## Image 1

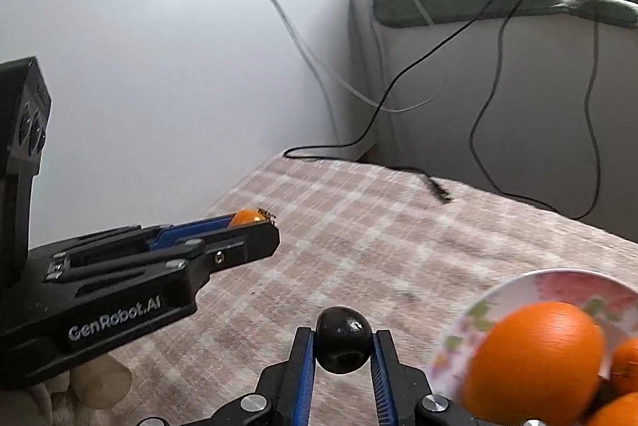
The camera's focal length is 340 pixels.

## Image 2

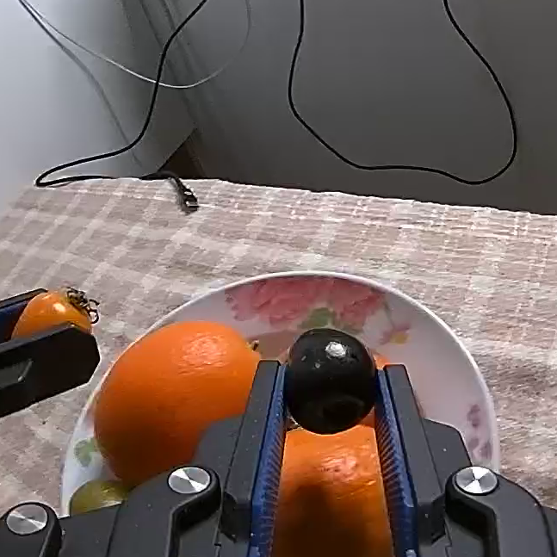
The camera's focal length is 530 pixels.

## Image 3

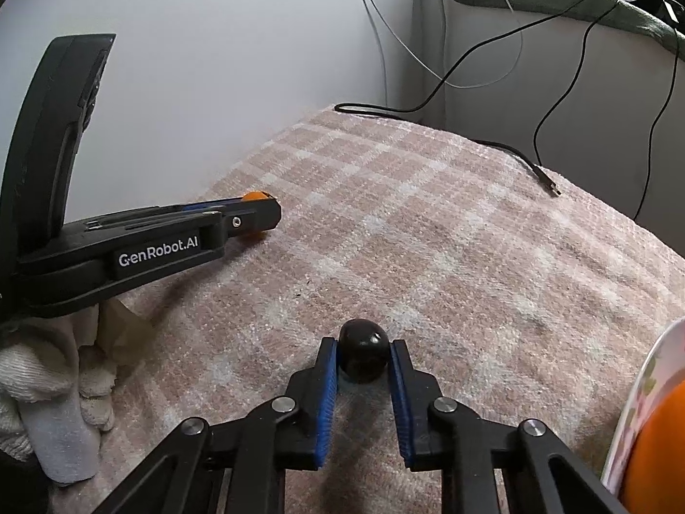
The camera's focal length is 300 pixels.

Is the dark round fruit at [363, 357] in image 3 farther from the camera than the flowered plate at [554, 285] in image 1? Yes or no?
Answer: no
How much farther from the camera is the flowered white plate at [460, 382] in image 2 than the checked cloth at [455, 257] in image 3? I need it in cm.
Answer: 3.3 centimeters
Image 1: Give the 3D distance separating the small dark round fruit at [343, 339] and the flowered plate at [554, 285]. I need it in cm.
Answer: 14.6 centimeters
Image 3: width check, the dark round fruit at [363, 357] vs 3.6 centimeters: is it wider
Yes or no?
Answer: no
